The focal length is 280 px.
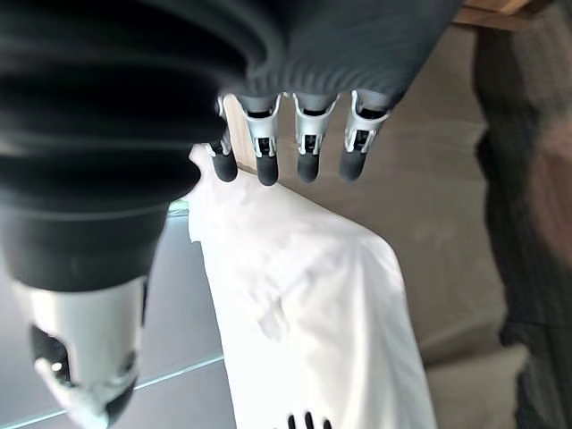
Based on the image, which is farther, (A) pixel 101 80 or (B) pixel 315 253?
(B) pixel 315 253

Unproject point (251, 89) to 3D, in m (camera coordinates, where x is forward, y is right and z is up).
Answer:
(0.080, -0.006, 0.039)

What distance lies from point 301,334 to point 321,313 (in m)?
0.043

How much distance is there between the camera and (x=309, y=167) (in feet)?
0.589

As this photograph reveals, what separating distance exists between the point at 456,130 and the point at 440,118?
0.039m

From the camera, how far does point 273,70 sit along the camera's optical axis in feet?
0.238

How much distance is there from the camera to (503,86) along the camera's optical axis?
594 millimetres

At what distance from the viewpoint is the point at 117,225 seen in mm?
59

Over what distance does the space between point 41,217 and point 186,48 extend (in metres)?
0.040

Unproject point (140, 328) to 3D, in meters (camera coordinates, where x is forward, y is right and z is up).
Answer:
(0.077, -0.036, -0.027)

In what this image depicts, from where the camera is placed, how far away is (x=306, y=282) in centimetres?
36.7

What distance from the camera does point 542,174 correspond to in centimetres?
56.3

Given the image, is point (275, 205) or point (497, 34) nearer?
point (275, 205)

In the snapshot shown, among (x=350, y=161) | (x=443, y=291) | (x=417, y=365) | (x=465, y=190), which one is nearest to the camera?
(x=350, y=161)

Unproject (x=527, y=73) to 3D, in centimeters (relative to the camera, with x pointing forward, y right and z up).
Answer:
(55.6, 50.9, 30.8)

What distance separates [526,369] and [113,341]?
2.782 ft

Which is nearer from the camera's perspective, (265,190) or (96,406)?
(96,406)

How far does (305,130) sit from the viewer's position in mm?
148

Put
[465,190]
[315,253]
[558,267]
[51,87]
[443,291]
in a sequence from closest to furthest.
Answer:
[51,87]
[315,253]
[443,291]
[465,190]
[558,267]

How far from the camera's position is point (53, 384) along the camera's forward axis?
0.068 metres

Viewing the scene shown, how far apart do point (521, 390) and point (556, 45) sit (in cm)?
70.9

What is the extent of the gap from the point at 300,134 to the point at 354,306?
10.86 inches

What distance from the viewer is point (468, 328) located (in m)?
0.426
